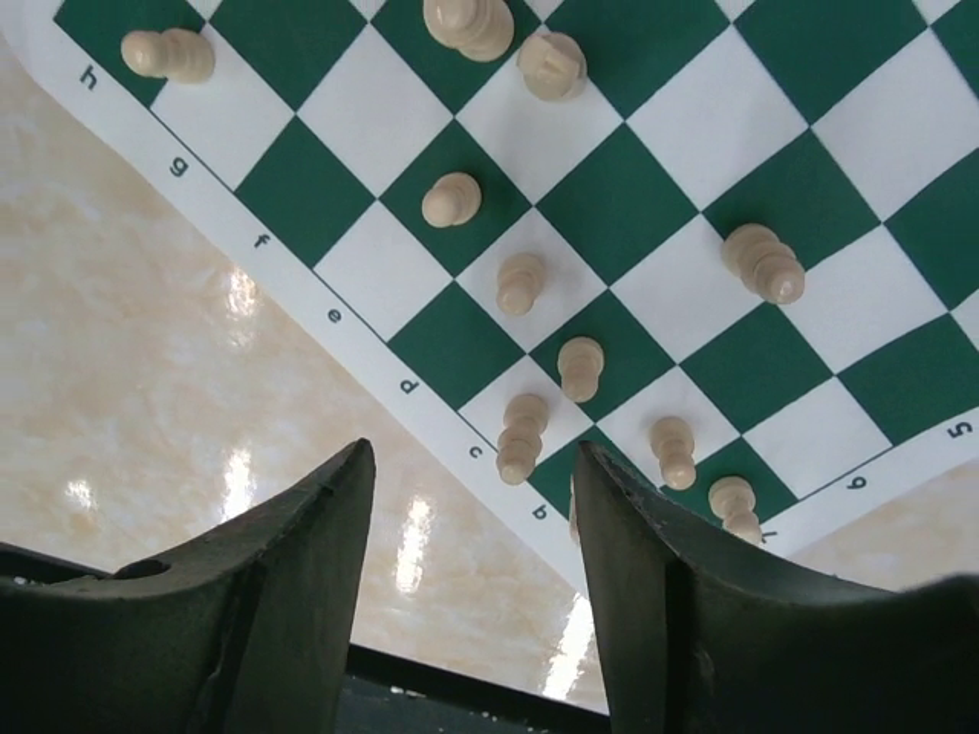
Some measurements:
Question: Still short of the board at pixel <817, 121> after the jaws advance 6 in straight ahead?
A: No
B: Yes
Answer: A: No

Question: Say whether the smooth cream-white pawn at pixel <525, 416> is less than 4 in from the pincer tips.
A: Yes
B: No
Answer: A: Yes

Question: Please say if the board is on the left or right of the tool.
A: left
B: right
Answer: B: right

